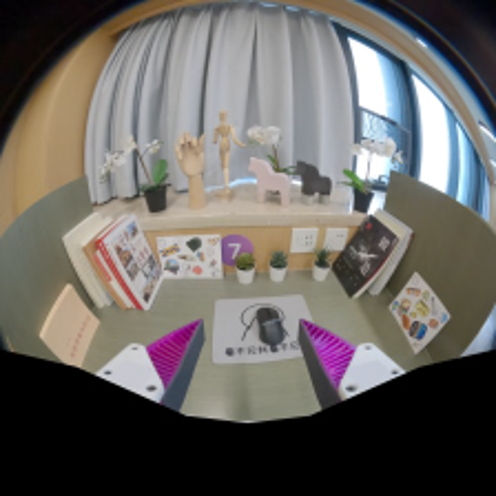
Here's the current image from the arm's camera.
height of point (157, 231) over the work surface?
16.4 centimetres.

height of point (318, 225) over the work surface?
16.8 centimetres.

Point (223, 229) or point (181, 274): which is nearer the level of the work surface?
Point (181, 274).

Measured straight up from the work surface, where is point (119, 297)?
5.0 centimetres.

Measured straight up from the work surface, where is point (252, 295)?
0.0 centimetres.

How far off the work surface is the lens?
40.4 centimetres.

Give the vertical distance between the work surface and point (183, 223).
18.5 centimetres.

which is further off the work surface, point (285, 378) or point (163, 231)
Point (163, 231).

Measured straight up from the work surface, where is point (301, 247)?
9.5 centimetres.

